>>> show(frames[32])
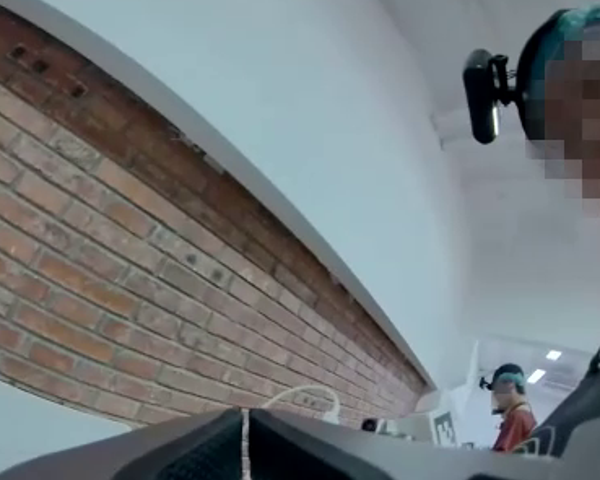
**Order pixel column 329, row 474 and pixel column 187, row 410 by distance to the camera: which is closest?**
pixel column 329, row 474

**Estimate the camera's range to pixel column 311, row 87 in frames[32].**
around 0.723m

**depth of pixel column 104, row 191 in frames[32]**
around 0.436m

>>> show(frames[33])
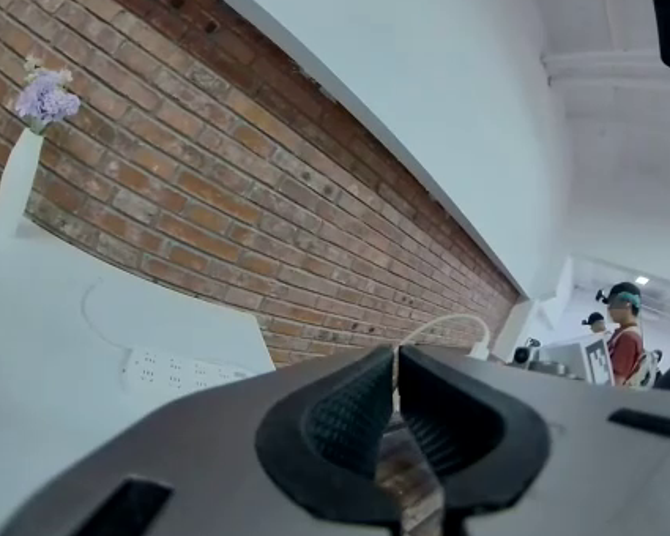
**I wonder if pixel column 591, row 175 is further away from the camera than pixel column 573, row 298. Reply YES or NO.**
NO

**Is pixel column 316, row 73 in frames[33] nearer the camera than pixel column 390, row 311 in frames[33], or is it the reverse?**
pixel column 316, row 73 in frames[33]

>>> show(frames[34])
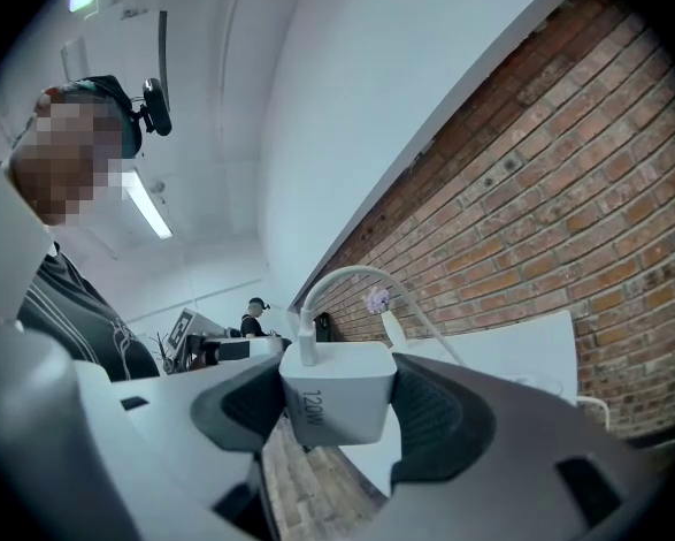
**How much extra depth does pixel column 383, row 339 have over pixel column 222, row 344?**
around 0.957m

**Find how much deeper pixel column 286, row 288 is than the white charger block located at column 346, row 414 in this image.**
around 2.320m

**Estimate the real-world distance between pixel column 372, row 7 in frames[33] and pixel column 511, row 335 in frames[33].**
around 2.918m

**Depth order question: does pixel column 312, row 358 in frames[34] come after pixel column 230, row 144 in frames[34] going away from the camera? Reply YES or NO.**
NO

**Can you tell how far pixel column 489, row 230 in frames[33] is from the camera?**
around 1.075m

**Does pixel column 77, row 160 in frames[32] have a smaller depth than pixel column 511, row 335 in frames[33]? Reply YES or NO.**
YES

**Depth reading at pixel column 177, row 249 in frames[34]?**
around 2.567m

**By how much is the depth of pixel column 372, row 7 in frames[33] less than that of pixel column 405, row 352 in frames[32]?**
0.991m

